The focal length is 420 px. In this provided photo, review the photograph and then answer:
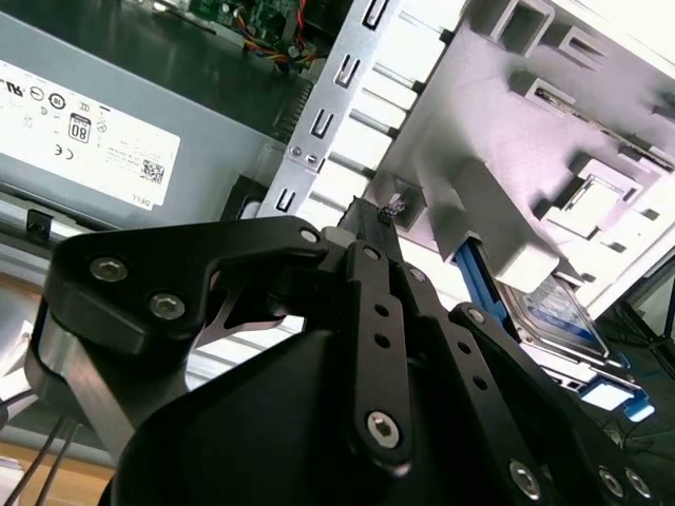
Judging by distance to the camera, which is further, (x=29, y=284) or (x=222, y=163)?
(x=29, y=284)

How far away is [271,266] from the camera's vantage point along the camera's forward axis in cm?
10.4

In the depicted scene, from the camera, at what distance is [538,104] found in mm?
319

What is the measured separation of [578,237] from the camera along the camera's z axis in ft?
1.24

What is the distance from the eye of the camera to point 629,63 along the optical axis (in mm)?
301

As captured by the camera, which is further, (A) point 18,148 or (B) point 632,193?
(B) point 632,193

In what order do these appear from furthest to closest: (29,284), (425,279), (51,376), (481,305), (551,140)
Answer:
1. (29,284)
2. (551,140)
3. (481,305)
4. (425,279)
5. (51,376)

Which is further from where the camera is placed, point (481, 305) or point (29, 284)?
point (29, 284)

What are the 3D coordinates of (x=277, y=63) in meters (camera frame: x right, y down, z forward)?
(-0.042, -0.133, 0.296)

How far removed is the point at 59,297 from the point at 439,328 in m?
0.08

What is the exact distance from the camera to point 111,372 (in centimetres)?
6.9

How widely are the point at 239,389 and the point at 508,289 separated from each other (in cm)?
26.7

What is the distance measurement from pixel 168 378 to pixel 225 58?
0.28 metres

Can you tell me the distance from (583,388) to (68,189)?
32.5 cm

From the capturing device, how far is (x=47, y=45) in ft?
0.54

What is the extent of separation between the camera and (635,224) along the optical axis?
0.38 metres

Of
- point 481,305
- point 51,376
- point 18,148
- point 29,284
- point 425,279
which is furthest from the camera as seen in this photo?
point 29,284

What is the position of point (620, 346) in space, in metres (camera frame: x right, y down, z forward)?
(1.049, 0.354, 1.524)

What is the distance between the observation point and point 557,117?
32.4 centimetres

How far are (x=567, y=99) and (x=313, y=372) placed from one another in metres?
0.30

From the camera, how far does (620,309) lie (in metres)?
1.29

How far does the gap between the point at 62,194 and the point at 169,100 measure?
0.07 metres

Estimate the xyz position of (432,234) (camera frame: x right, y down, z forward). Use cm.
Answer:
(8.9, -1.5, 38.6)
